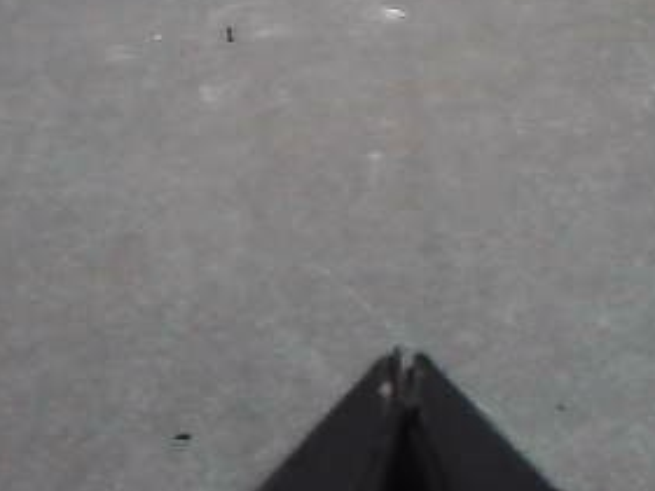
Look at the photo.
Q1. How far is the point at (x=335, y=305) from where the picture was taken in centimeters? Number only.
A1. 33.1

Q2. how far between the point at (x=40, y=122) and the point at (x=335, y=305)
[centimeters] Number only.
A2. 17.3

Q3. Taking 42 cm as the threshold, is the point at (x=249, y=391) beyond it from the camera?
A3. nope

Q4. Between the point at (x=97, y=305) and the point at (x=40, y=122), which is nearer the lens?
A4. point at (x=97, y=305)

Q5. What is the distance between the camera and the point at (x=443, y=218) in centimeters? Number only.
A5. 36.4

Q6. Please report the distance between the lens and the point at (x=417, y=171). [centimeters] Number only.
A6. 38.9

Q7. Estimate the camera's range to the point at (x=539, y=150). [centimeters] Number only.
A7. 39.5

